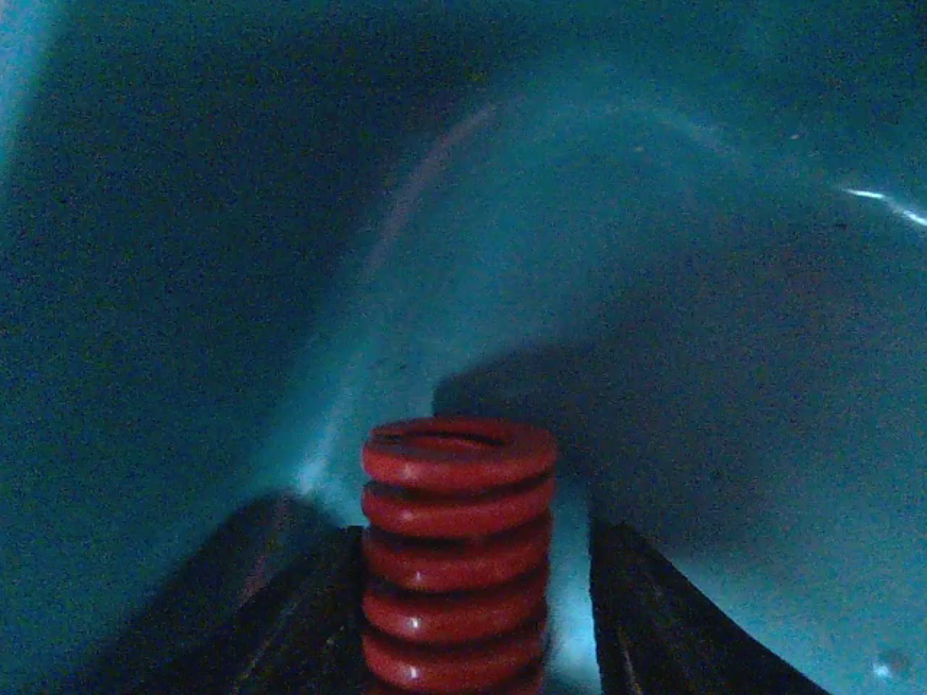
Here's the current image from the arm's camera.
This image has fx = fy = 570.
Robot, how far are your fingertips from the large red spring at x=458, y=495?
about 2.1 cm

